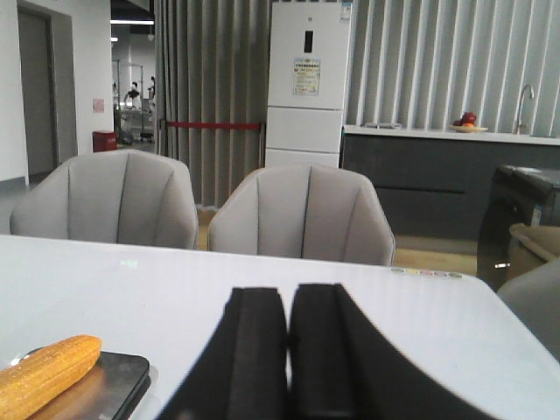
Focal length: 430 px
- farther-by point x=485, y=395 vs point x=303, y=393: 424 mm
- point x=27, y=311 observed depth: 636 mm
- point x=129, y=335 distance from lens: 586 mm
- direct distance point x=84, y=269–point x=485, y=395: 677 mm
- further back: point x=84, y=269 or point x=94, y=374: Point x=84, y=269
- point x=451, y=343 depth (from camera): 607 mm
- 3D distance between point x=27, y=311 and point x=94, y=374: 270 mm
